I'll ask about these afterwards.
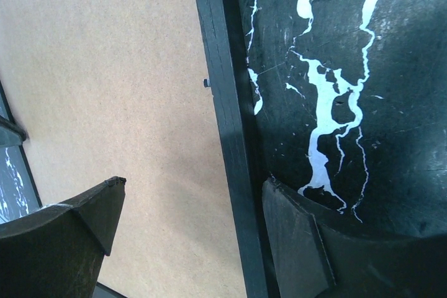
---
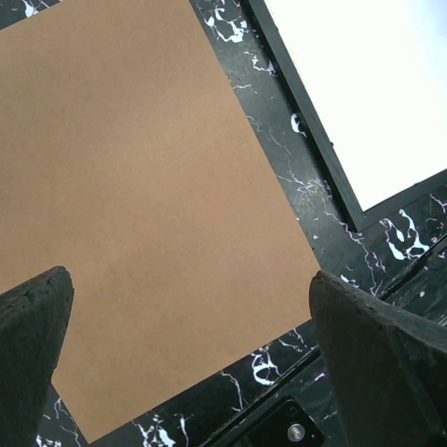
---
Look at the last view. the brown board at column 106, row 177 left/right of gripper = left
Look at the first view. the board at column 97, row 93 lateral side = left
